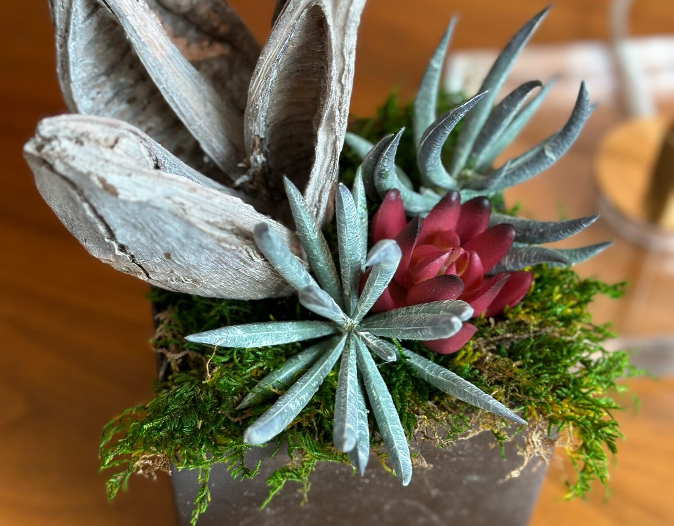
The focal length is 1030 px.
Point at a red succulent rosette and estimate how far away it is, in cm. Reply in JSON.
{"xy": [449, 260], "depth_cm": 29.5}
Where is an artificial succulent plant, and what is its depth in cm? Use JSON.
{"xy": [345, 332], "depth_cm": 30.4}
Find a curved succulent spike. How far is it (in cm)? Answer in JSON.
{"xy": [493, 90], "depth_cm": 33.2}
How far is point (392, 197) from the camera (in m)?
0.304
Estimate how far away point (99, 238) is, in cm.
27.6
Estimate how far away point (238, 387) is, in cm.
30.3
